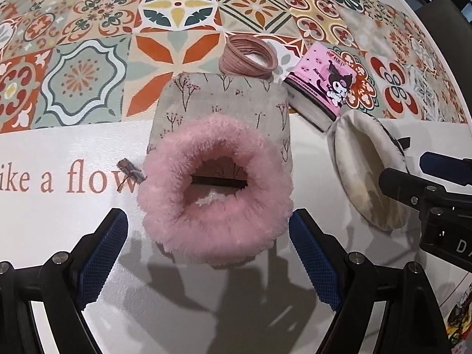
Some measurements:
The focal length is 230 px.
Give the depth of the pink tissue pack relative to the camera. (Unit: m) 0.162m
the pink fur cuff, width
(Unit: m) 0.068m
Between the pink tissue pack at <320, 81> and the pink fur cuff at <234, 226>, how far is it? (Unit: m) 0.131m
